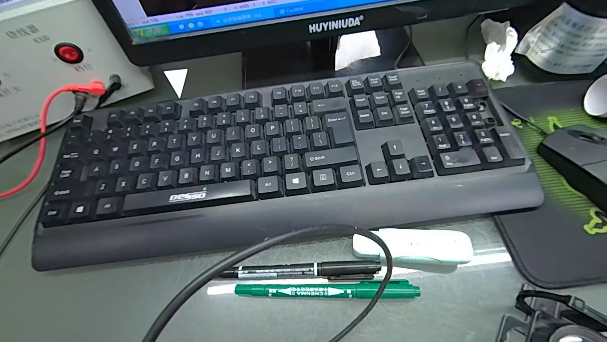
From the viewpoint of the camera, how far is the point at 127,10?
25.1cm

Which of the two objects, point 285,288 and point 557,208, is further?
point 557,208

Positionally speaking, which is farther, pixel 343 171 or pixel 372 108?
pixel 372 108

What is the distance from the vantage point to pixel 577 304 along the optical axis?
0.496ft

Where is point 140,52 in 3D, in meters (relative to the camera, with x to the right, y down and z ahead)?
(-0.170, -0.124, 0.282)

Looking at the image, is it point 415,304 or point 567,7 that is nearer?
point 415,304

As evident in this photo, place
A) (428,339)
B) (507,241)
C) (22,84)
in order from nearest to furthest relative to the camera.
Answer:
(428,339)
(507,241)
(22,84)

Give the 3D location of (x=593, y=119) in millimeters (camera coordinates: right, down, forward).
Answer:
(300, -53, 279)

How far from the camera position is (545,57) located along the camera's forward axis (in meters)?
0.298

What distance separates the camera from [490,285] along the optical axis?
20.8 centimetres

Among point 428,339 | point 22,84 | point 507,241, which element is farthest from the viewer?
point 22,84

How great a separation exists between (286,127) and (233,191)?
3.08 inches

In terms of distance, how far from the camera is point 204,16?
0.263m

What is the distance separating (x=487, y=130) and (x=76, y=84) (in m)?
0.419

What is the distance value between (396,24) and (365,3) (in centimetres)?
4.4

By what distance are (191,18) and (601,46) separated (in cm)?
41.0

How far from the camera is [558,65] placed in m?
0.294

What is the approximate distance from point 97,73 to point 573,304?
0.452 metres

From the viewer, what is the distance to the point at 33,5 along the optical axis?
24.9 cm

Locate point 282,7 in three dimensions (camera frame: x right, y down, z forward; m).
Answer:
(-0.020, -0.161, 0.266)

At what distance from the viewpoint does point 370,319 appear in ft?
0.664

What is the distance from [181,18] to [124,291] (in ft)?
0.857

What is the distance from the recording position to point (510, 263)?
0.213 m
